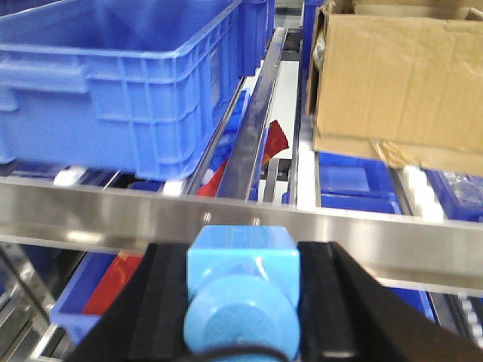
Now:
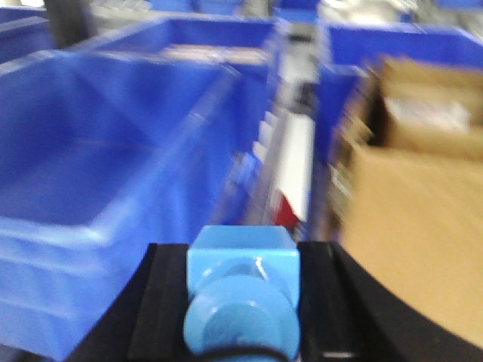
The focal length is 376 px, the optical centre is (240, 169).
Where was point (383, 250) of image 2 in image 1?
[349, 90]
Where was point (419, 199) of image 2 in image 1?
[370, 47]
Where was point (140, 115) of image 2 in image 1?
[161, 44]
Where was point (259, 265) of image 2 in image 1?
moved
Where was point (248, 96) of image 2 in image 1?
[249, 25]
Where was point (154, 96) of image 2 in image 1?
[172, 27]
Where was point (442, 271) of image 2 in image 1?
[387, 99]
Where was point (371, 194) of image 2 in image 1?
[340, 48]
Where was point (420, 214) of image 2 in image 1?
[371, 58]
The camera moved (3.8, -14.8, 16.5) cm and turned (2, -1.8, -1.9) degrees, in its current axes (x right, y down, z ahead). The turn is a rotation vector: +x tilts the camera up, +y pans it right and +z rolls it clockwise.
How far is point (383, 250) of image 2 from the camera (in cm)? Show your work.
In image 1: (349, 90)
Lens distortion: small
Without the rotation = (349, 90) rotated by (-2, 1.8, 1.9) degrees = (364, 107)
Parallax in y = 107 − 250 = -143 px
Pixels from centre = 107 − 169 = -62 px
Depth = (focal length × move down − pixels from centre × move ahead) / parallax = (376 × (-14.8) − (-62) × 16.5) / (-143) = (-5564.8 − (-1023)) / (-143) = -4541.8 / (-143) = 31.8 cm
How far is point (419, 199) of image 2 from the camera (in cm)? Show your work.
In image 1: (370, 47)
Lens distortion: small
Without the rotation = (370, 47) rotated by (-2, 1.8, 1.9) degrees = (386, 65)
Parallax in y = 65 − 199 = -134 px
Pixels from centre = 65 − 169 = -104 px
Depth = (focal length × move down − pixels from centre × move ahead) / parallax = (376 × (-14.8) − (-104) × 16.5) / (-134) = (-5564.8 − (-1716)) / (-134) = -3848.8 / (-134) = 28.7 cm
